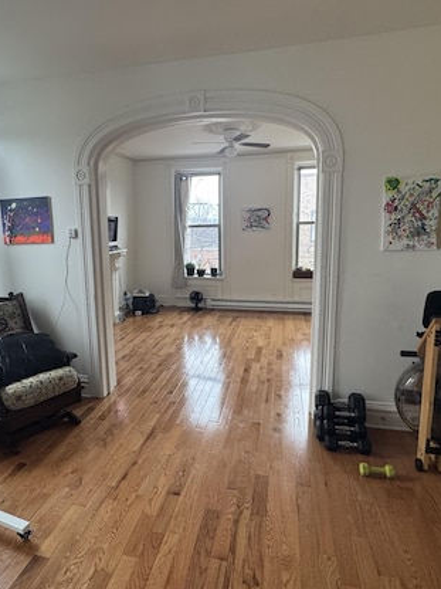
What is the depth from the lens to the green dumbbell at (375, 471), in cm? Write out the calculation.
Opposite edges: (358, 468), (396, 472)
Physical size across the view ≈ 23.0 cm
Apparent size = √((396 - 358)² + (472 - 468)²) = 38 px
Focal length ≈ 390 px
Depth = focal length × physical size / apparent size = 390 × 23.0 / 38 = 236.1 cm
